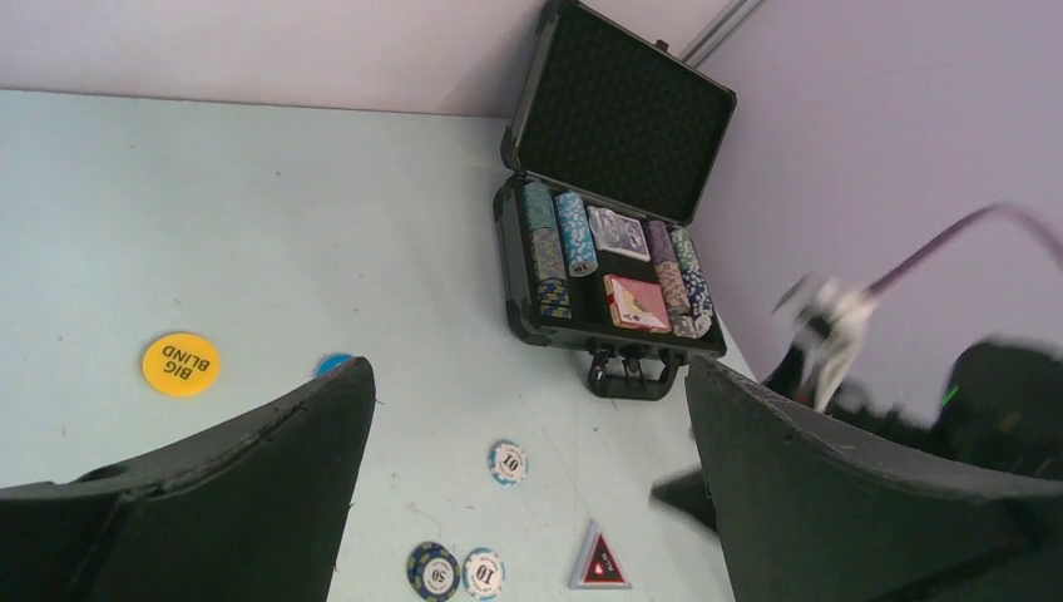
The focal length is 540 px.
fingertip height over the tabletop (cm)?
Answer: 34.5 centimeters
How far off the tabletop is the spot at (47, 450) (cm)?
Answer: 0.0 centimeters
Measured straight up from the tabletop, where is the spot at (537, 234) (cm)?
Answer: 5.9 centimeters
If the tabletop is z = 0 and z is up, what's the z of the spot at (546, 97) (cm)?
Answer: 12.0 centimeters
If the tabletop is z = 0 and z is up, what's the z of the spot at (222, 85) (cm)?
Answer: 1.6 centimeters
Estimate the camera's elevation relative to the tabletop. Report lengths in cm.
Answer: 45.9 centimeters
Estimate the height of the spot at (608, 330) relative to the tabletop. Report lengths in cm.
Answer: 5.4 centimeters
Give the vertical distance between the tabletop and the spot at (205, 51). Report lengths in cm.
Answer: 5.1 centimeters
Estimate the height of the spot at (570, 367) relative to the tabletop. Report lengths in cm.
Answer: 0.0 centimeters
